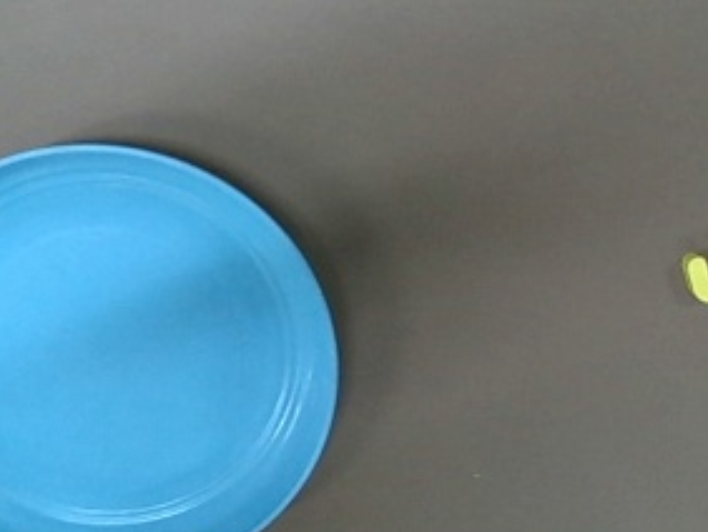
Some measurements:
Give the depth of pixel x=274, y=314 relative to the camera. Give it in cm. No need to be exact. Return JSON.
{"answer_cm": 42}

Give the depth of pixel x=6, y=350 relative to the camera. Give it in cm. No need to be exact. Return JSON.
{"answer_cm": 41}

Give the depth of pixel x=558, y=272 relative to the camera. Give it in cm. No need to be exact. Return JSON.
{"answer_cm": 43}

